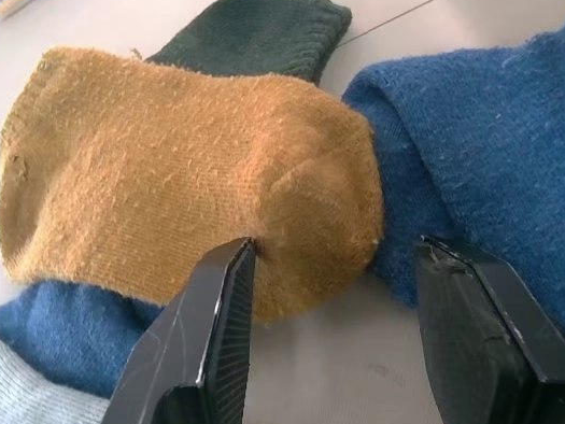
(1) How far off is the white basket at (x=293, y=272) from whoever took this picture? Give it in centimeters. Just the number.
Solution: No white basket in this image
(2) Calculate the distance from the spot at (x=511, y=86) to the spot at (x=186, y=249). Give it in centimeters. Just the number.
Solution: 9
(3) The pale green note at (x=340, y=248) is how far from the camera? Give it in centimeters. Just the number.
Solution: Not found
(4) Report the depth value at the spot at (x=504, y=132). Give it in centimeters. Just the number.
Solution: 9
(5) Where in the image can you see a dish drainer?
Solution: Not in this picture
